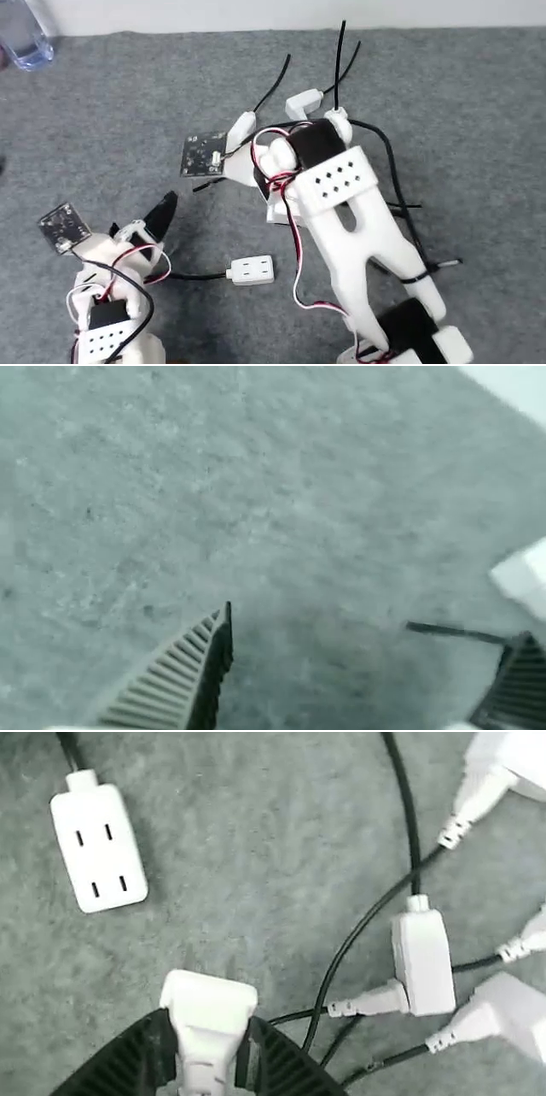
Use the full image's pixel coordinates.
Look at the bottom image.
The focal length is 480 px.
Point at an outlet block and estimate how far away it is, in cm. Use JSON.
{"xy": [98, 846], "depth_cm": 20.0}
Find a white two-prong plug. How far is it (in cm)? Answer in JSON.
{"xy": [208, 1006], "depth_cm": 12.7}
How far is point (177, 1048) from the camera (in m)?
0.126
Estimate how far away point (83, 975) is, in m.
0.239
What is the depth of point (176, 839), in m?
0.222
